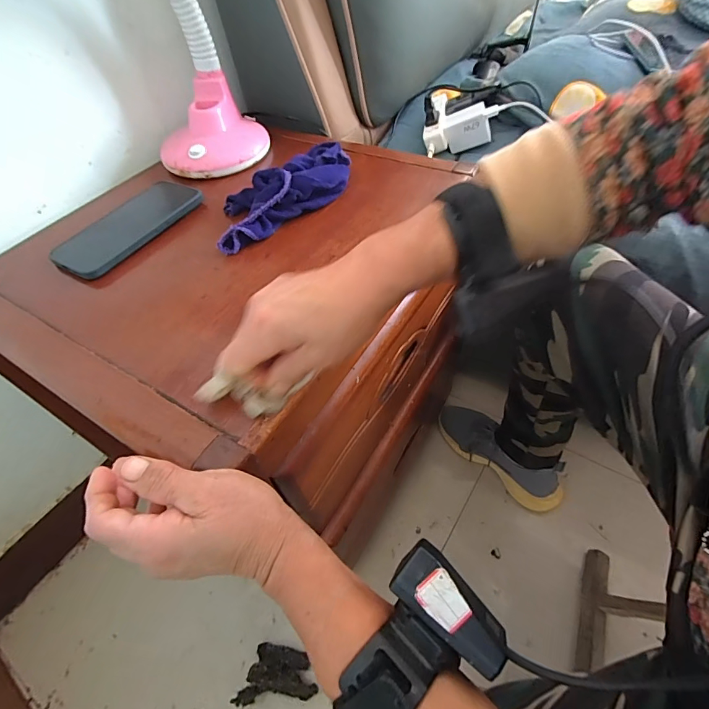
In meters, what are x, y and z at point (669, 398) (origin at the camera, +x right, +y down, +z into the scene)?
(0.290, 0.040, 0.371)

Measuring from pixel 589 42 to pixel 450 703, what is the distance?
81.5 cm

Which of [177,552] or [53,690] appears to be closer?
[177,552]

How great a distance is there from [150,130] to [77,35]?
120 millimetres

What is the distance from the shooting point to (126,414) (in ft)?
1.006

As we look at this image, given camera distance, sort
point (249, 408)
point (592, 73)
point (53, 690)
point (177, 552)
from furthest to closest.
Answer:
point (53, 690), point (592, 73), point (249, 408), point (177, 552)

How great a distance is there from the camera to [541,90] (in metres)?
0.564

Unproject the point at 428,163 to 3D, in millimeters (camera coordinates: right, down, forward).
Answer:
(91, -236, 497)

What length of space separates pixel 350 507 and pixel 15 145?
1.930 ft

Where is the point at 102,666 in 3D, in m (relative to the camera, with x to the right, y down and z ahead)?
(-0.391, 0.483, 0.624)

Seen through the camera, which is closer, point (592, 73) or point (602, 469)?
point (592, 73)

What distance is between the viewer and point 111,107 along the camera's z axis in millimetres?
525

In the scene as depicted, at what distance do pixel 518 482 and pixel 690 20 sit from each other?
81.2cm

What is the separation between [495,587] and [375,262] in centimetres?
61.2

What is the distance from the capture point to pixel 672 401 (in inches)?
14.53

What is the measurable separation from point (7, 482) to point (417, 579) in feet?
2.235

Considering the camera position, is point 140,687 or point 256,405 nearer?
point 256,405

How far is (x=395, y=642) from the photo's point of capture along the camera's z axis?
0.221 metres

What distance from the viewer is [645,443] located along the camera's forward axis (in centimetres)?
37.8

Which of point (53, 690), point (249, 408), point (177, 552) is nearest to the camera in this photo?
point (177, 552)

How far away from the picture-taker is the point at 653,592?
0.604m

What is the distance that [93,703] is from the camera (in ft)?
1.967

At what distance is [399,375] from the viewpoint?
0.497 m
